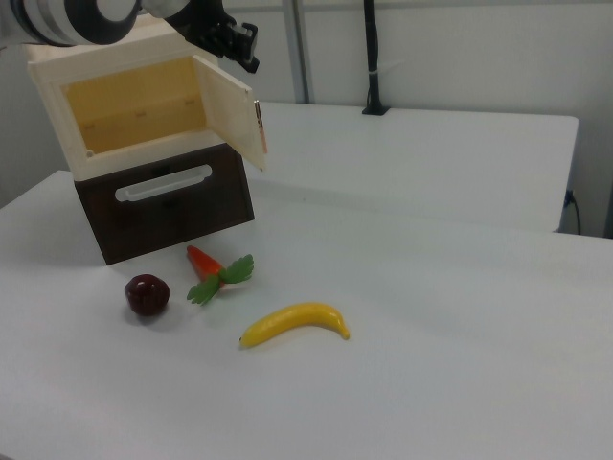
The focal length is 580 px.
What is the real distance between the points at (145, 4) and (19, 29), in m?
0.147
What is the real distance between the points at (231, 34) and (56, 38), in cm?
23.1
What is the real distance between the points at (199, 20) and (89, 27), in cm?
17.4
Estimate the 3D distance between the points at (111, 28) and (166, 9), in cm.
11.0
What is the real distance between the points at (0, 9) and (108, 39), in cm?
12.9
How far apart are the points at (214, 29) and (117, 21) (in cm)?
18.7
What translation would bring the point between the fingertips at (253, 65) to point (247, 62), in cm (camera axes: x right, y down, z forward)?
-0.7, 0.2, -2.2
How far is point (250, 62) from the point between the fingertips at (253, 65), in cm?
2.6
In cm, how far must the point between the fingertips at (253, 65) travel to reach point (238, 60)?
3.2
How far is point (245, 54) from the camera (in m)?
0.836
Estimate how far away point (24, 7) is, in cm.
64.5
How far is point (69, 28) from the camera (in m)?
0.625
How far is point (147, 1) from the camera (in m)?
0.709
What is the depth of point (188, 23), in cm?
75.5
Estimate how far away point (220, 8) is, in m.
0.774
